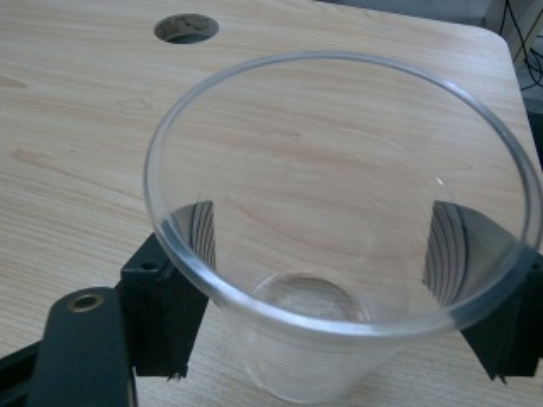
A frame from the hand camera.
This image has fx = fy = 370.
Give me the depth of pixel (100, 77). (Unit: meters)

Depth: 0.247 m.

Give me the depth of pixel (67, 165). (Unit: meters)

Depth: 0.197 m.

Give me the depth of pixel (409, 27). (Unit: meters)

Depth: 0.298 m.

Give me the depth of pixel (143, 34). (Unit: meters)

Depth: 0.283 m.

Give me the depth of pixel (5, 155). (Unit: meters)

Depth: 0.201 m.

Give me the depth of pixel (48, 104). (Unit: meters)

Depth: 0.229 m.

